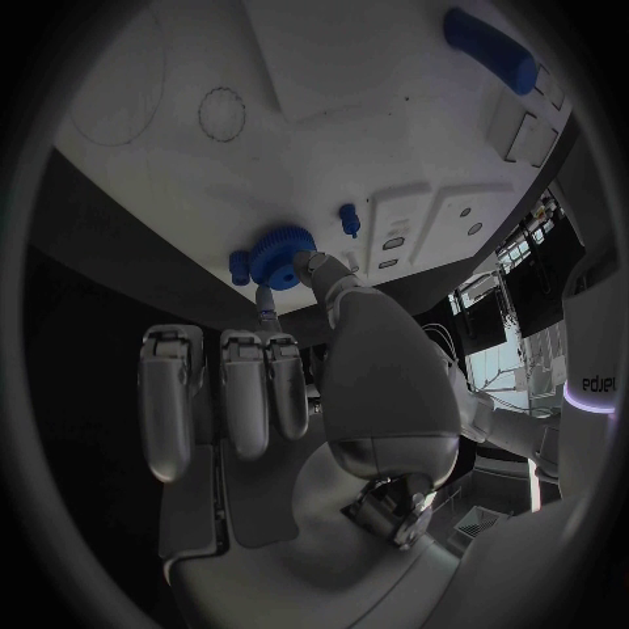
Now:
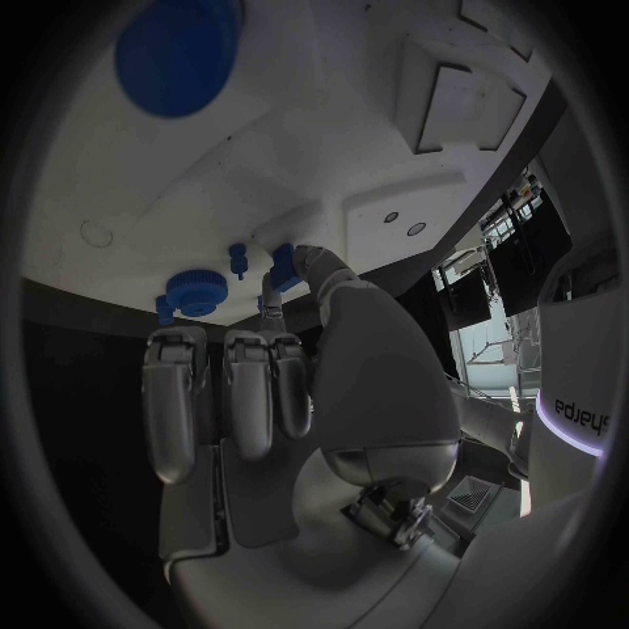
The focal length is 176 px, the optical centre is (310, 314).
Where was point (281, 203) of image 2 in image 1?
[406, 174]
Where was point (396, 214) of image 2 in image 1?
[469, 210]
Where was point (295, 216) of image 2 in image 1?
[412, 190]
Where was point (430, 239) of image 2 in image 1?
[478, 242]
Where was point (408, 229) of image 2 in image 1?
[469, 228]
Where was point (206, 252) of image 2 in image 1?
[323, 200]
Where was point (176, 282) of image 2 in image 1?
[275, 228]
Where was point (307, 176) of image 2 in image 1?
[432, 158]
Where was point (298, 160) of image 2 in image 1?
[433, 142]
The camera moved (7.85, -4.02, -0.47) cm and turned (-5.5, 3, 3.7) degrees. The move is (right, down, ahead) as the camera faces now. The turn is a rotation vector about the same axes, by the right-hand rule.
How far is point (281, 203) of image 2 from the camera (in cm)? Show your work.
Match in image 1: (406, 174)
Lens distortion: too large to triangulate
Estimated depth ≈ 10.3 cm
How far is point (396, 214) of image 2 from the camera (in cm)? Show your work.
Match in image 1: (469, 210)
Lens distortion: too large to triangulate
Estimated depth ≈ 13.0 cm
